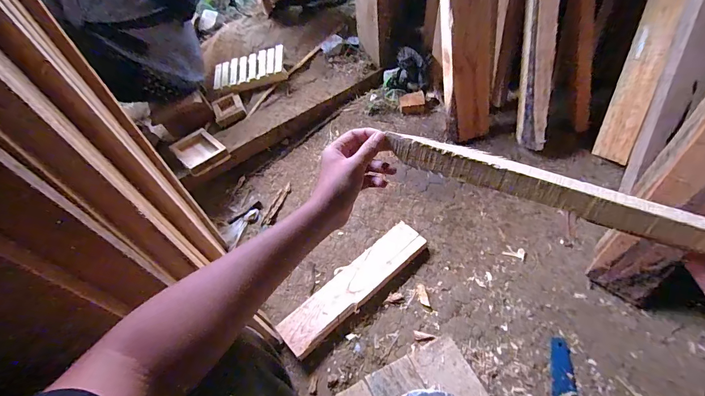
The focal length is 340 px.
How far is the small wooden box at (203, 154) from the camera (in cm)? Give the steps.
Edges: (181, 164), (219, 141)
Real size ≈ 13.9 cm
Apparent size = √((219 - 181)² + (164 - 141)²) = 44 px
Distance = focal length × real size / apparent size = 340 × 13.9 / 44 = 107.4 cm
